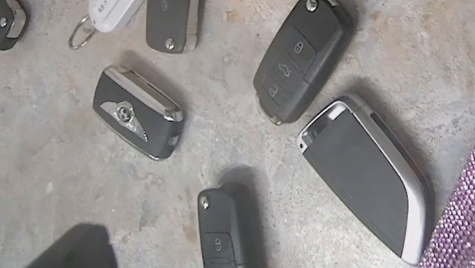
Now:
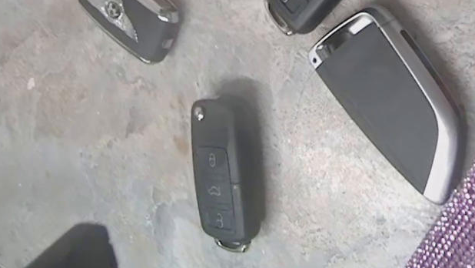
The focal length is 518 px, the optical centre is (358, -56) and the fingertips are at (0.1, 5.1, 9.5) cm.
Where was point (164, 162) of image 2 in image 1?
[175, 252]
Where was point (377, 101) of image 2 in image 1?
[355, 177]
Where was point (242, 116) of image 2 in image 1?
[243, 201]
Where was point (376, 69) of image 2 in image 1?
[353, 149]
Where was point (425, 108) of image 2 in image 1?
[395, 180]
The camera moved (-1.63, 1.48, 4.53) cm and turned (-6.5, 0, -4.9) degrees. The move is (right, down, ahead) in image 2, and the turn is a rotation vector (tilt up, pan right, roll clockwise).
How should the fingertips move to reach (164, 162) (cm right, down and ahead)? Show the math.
In image 1: (175, 252)
Lens distortion: small
With the camera's turn undone = (175, 252) rotated by (6.5, 0, 4.9) degrees = (163, 162)
Parallax in x = 163 − 164 = -1 px, too small to triangulate
Estimated depth ≈ 28.9 cm
Right of the camera ≈ -10.8 cm
Down from the camera ≈ 11.3 cm
Offset = (right, down, depth) − fingertips = (-10.8, 11.3, 28.9) − (0.1, 5.1, 9.5) = (-10.9, 6.2, 19.4) cm
Would closing now pinch that exact spot? no
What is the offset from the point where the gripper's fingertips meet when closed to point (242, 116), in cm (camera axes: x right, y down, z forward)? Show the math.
In image 1: (243, 201)
Lens distortion: small, but non-square pixels can throw off triangulation
Estimated depth ≈ 25.3 cm
Right of the camera ≈ -5.6 cm
Down from the camera ≈ 7.8 cm
Offset = (right, down, depth) − fingertips = (-5.6, 7.8, 25.3) − (0.1, 5.1, 9.5) = (-5.7, 2.7, 15.8) cm
Would closing now pinch that exact spot? no
